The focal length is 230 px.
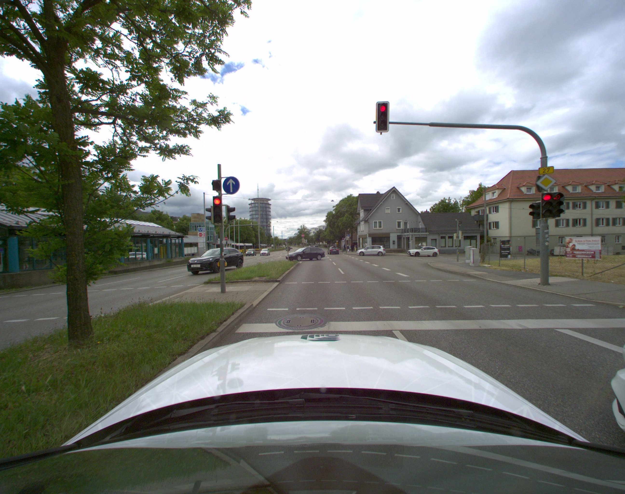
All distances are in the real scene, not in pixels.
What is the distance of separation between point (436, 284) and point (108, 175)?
9.69m

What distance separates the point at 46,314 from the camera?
599 cm

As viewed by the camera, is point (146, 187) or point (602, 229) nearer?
point (146, 187)

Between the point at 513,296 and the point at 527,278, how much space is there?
3895mm

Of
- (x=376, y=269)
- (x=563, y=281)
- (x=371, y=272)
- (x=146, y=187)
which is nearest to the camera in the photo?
(x=146, y=187)

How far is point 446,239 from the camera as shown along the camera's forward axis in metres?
39.6

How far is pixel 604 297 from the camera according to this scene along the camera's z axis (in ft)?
20.9

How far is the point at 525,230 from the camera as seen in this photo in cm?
3943

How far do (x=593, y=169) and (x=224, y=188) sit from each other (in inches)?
2624

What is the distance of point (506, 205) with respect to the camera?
40062 mm

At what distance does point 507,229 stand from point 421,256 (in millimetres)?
19227

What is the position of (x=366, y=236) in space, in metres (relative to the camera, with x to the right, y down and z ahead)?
(9.60, -1.85, 45.17)

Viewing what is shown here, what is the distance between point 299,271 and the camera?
1388 centimetres

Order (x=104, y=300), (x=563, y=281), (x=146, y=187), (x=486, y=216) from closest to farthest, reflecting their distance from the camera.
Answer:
(x=146, y=187)
(x=104, y=300)
(x=563, y=281)
(x=486, y=216)

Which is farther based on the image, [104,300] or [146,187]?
[104,300]

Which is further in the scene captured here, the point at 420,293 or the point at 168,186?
the point at 420,293

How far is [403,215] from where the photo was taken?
43.6 m

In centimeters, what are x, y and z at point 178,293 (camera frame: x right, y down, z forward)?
(-484, 164, 818)

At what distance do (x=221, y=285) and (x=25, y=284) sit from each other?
10.8 metres

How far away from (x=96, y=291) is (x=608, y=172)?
238 feet

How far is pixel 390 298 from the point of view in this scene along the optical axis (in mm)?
6695

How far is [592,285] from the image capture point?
7604 mm

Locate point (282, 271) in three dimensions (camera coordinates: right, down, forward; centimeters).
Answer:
(-173, 130, 1187)
